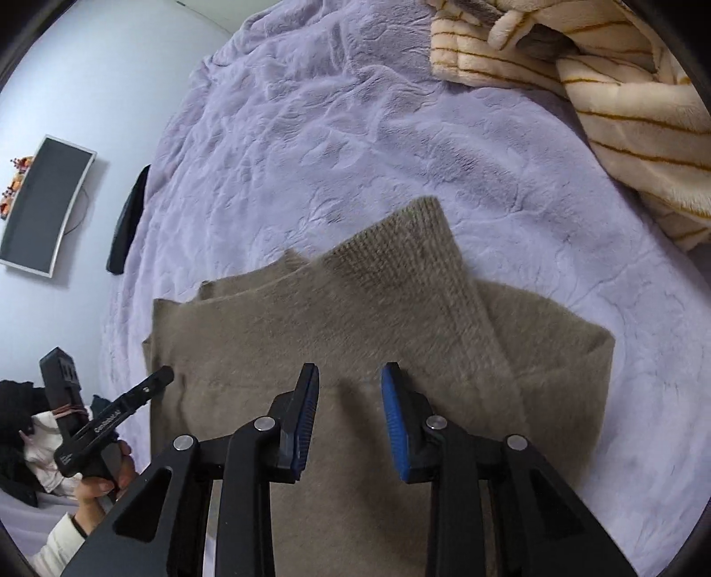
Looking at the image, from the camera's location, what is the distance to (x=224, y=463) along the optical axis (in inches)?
2.50

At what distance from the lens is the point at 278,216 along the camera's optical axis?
0.222 m

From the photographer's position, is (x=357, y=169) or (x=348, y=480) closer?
(x=348, y=480)

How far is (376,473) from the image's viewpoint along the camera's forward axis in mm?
122

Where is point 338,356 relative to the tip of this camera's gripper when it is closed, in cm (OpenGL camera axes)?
(-0.7, 0.7, -1.7)

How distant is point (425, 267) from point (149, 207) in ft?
2.026

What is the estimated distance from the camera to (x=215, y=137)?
1.111ft

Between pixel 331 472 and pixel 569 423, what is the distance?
0.417 ft

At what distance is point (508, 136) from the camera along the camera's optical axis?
0.116 metres

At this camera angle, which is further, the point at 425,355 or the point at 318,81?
the point at 318,81

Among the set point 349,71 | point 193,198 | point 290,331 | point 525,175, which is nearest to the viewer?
point 525,175

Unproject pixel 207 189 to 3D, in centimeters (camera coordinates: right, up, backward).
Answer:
(-18.7, 14.9, -29.9)

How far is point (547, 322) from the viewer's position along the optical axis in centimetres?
9.6

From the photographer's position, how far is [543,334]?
96mm

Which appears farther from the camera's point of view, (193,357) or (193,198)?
(193,198)

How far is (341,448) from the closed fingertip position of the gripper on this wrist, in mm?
45

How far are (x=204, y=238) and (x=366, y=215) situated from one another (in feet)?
0.669

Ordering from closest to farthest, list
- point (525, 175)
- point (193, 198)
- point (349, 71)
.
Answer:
1. point (525, 175)
2. point (349, 71)
3. point (193, 198)

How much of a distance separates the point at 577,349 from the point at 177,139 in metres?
0.770

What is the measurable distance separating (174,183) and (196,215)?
0.680 ft

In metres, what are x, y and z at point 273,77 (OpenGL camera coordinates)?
(-0.112, 0.334, -0.286)

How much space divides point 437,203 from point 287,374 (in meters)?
0.130

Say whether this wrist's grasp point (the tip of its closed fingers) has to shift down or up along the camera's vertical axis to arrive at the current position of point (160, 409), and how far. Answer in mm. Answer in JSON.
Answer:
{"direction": "down", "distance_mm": 89}

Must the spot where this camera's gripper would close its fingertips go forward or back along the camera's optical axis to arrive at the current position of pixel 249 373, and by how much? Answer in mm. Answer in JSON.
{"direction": "forward", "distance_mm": 48}

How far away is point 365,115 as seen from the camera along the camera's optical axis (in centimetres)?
18.3

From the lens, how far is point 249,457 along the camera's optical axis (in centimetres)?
6.1

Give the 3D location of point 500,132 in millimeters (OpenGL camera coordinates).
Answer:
(89, 101, -119)
